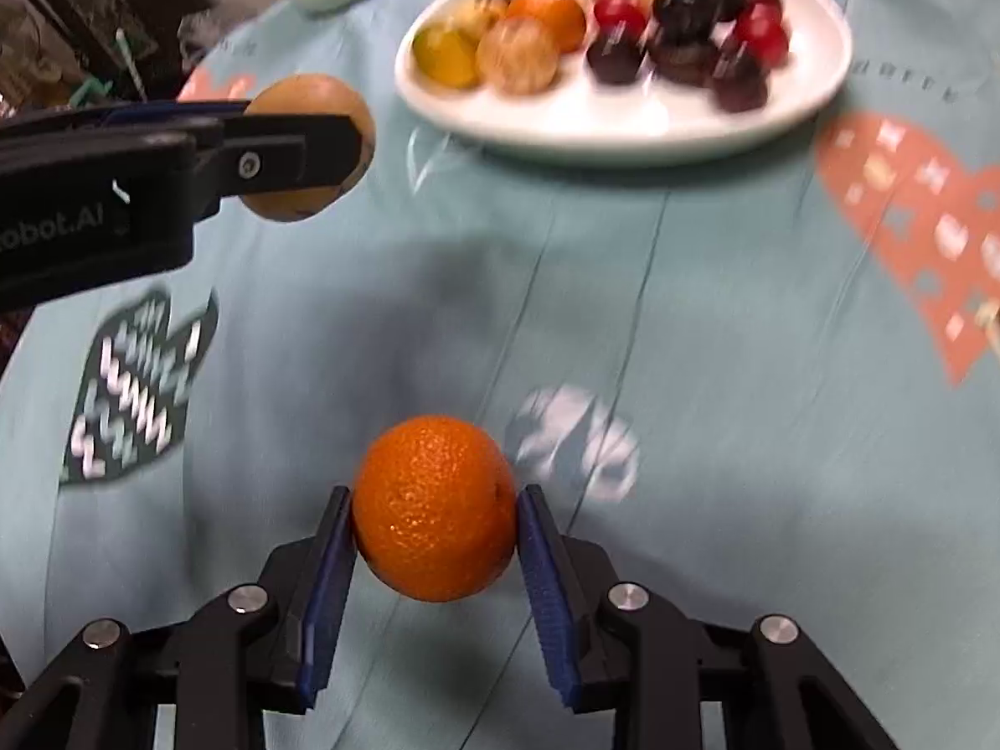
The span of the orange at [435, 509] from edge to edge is 0.036 m.
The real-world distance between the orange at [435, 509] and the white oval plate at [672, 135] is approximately 0.151 m.
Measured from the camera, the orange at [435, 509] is 0.104 m away.
